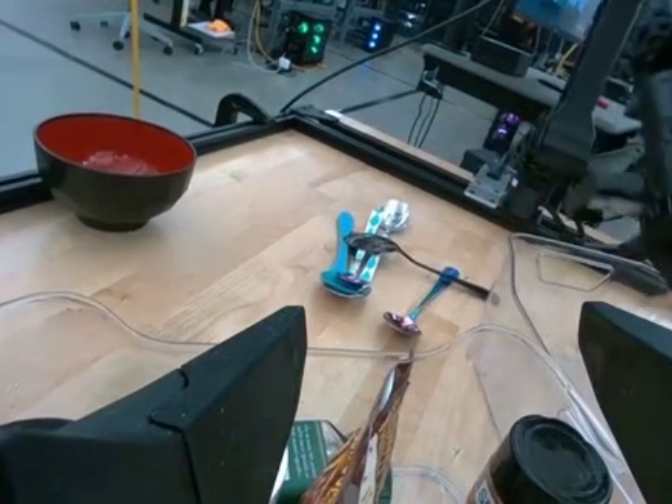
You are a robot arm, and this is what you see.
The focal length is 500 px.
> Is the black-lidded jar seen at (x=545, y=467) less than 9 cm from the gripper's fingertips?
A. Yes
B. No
B
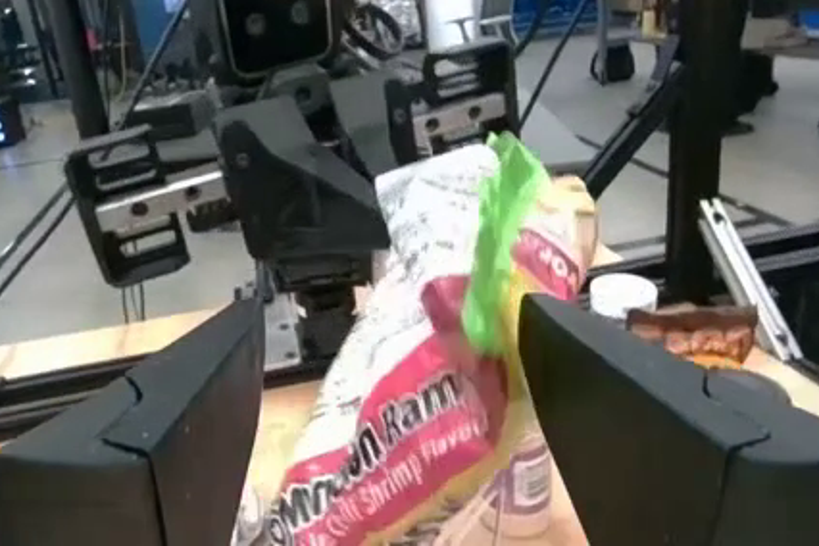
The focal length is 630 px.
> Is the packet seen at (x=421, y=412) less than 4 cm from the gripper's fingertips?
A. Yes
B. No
A
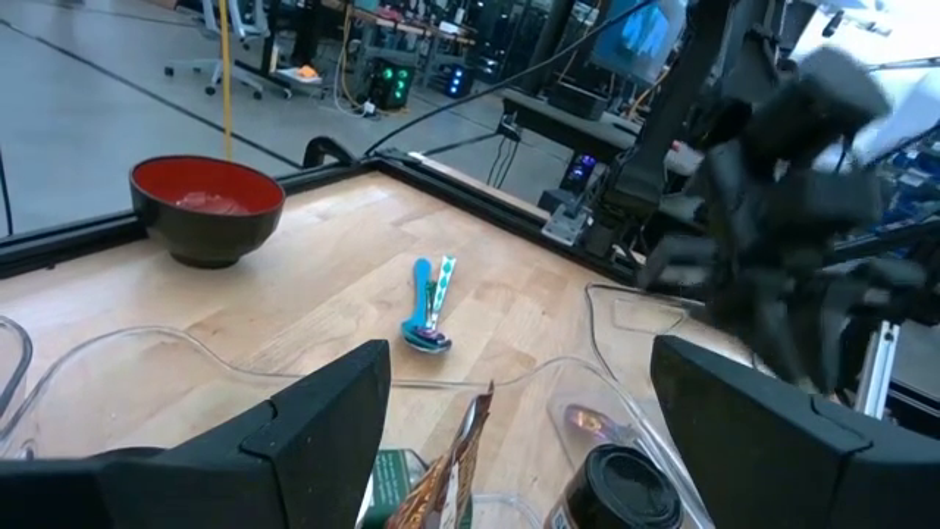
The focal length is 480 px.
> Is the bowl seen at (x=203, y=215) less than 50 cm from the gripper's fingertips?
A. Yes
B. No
A
